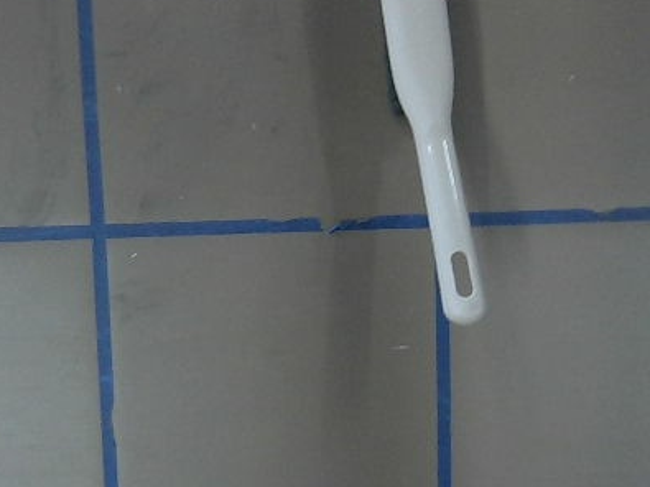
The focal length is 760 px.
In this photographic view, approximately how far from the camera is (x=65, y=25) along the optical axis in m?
0.511

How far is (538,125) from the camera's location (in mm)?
542

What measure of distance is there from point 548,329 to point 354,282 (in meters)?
0.144

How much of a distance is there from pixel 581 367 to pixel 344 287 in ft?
0.596

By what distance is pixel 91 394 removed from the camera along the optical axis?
0.529 metres

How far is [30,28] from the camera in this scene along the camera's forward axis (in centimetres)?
50.9

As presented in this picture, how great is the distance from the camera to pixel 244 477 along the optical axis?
1.777 feet

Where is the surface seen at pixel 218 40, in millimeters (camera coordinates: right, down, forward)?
(-73, -139, 520)

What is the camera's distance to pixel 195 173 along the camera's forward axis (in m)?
0.525

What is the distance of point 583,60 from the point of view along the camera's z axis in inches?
21.28

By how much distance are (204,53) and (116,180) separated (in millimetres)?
106

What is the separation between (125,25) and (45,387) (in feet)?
0.844

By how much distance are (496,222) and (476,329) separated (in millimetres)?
77

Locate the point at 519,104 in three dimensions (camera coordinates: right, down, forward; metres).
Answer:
(0.135, -0.097, 0.539)

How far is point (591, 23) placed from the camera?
1.769 ft

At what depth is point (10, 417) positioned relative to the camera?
52.6 centimetres

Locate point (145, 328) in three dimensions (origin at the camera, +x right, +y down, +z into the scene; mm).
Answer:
(-126, 60, 529)

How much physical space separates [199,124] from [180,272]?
104 mm
